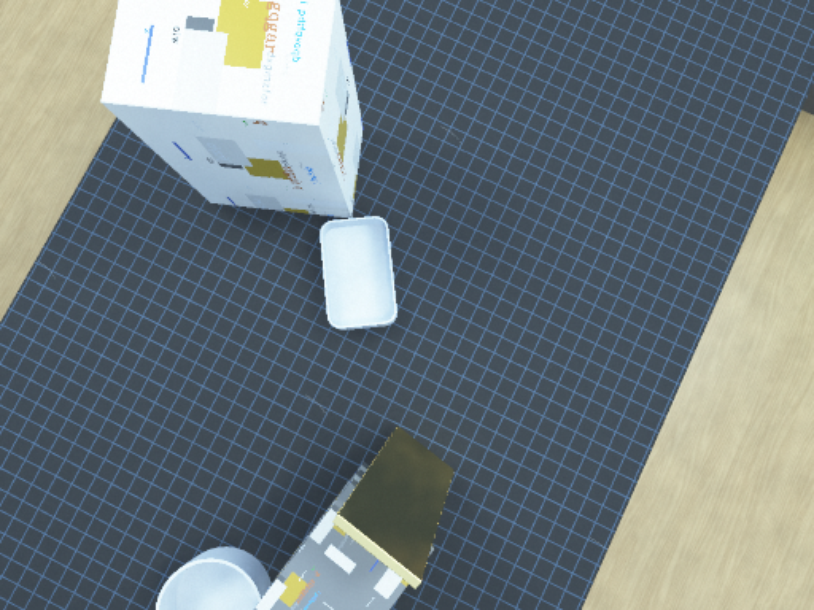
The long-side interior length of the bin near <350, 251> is 0.090 metres.
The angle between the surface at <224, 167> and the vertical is 0 degrees.
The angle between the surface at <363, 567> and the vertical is 90 degrees.
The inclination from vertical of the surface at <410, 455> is 16 degrees.
